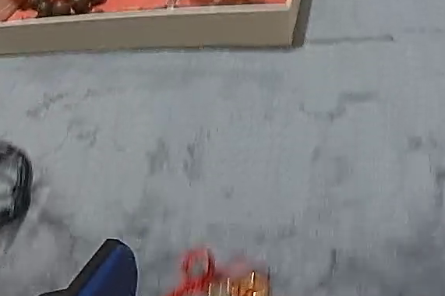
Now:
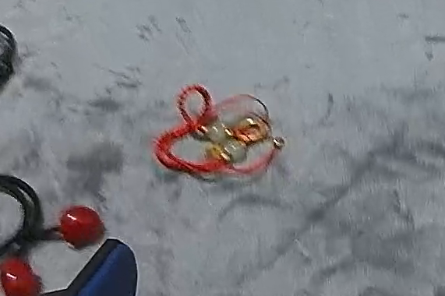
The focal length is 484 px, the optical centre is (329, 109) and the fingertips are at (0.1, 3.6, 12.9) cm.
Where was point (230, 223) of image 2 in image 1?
out of view
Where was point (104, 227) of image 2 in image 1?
out of view
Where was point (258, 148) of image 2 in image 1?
out of view
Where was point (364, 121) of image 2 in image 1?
[364, 283]
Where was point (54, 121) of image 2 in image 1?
[69, 266]
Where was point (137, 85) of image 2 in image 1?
[146, 231]
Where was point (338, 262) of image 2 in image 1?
out of view
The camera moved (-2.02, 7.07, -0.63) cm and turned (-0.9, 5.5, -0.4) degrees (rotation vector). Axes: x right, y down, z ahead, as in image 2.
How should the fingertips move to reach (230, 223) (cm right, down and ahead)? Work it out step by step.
Same point in image 1: out of view, so can't triangulate
Depth by eye ≈ 17.7 cm
Right of the camera ≈ -3.8 cm
Down from the camera ≈ 4.3 cm
From the fingertips = (right, down, depth) - fingertips = (-3.8, 4.3, 17.7) - (0.1, 3.6, 12.9) = (-3.9, 0.7, 4.8) cm
Between the fingers? no
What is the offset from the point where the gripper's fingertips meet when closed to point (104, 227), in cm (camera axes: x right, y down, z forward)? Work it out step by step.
Same point in image 1: out of view, so can't triangulate
Depth by eye ≈ 17.0 cm
Right of the camera ≈ -8.8 cm
Down from the camera ≈ 4.6 cm
From the fingertips = (right, down, depth) - fingertips = (-8.8, 4.6, 17.0) - (0.1, 3.6, 12.9) = (-8.9, 1.0, 4.1) cm
Between the fingers? no
